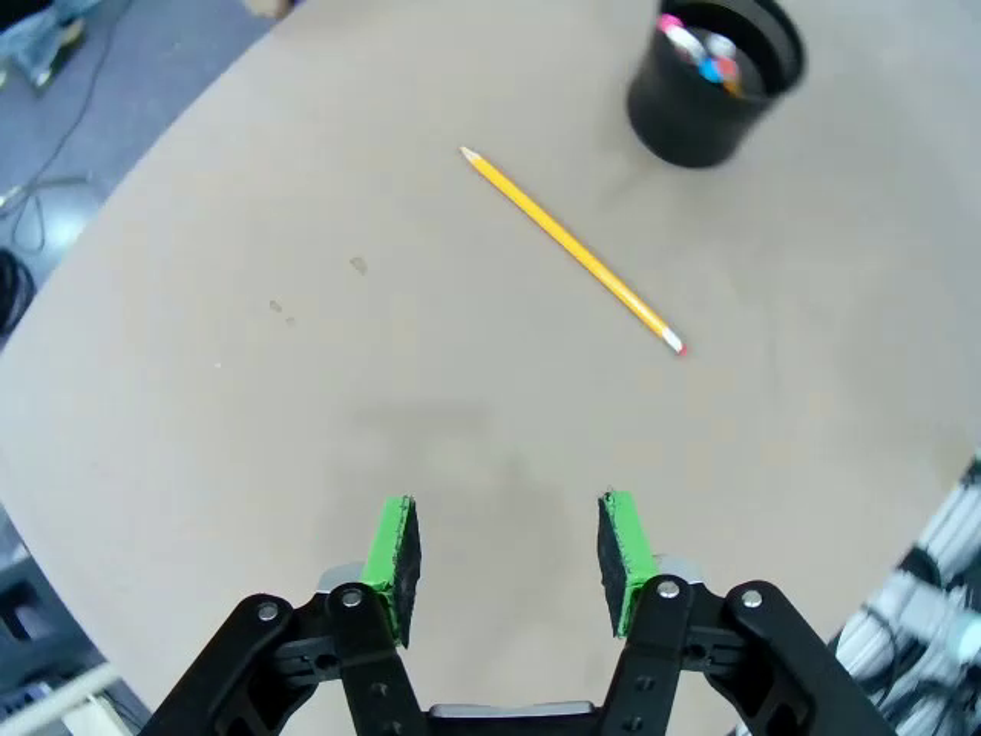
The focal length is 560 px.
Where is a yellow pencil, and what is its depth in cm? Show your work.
Pixel: (479, 161)
Endpoints: (464, 148), (686, 350)
Size in the image = sqrt((686 - 464)**2 + (350 - 148)**2) = 300 px
True size ~ 17.9 cm
Depth = focal length * true size / size in the image = 560 * 17.9 / 300 = 33.4 cm
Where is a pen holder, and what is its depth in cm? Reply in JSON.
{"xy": [685, 118], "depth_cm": 26.0}
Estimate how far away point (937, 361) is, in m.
0.307
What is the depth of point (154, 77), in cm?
125.5
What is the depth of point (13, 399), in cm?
33.6
